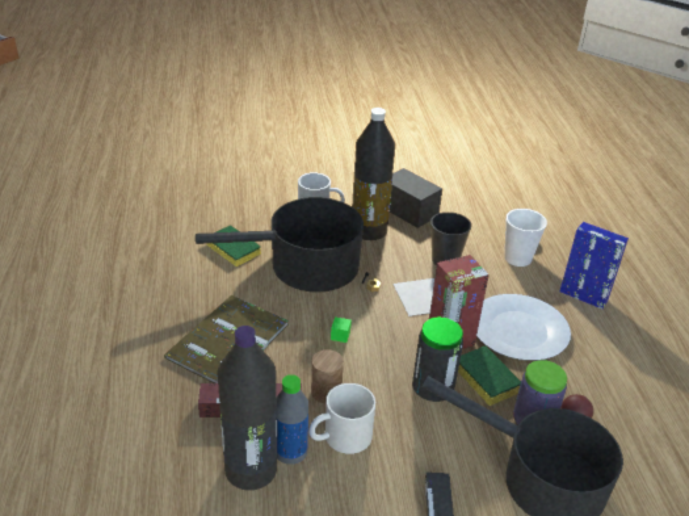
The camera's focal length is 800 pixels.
Q1. Work out how far the bottle @ (248, 412) is from the camera's viewpoint.
A) 1.2 m
B) 0.7 m
C) 2.0 m
D) 0.4 m
A1. A

Q2. what depth is the cup @ (522, 240) at
A) 1.8 m
B) 1.0 m
A2. A

Q3. The pot @ (311, 231) is how far from the camera?
A) 2.7 m
B) 1.8 m
A3. B

